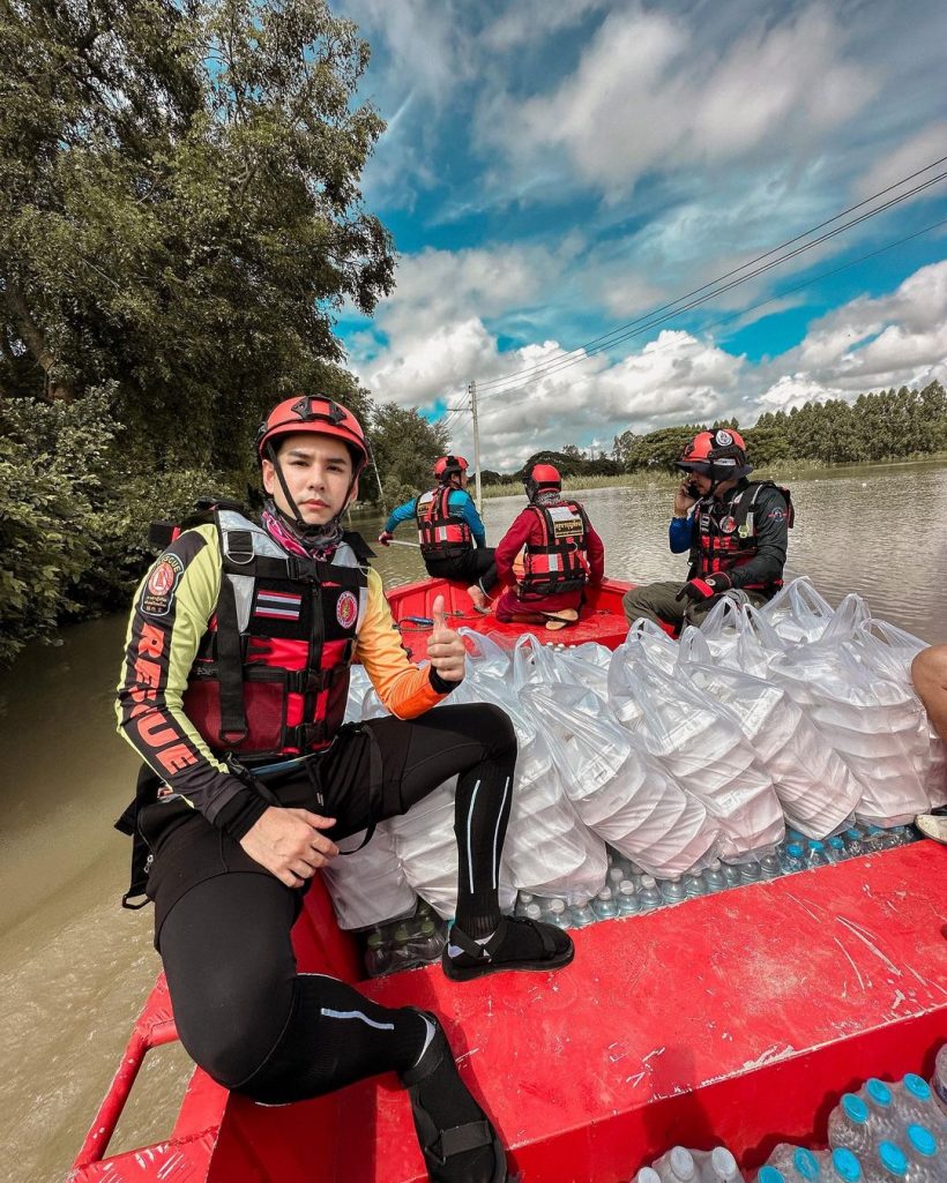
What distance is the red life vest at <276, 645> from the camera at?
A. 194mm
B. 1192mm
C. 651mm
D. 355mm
B

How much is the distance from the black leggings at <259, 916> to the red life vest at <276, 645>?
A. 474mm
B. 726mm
A

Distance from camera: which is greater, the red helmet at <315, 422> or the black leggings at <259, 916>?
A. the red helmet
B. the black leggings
A

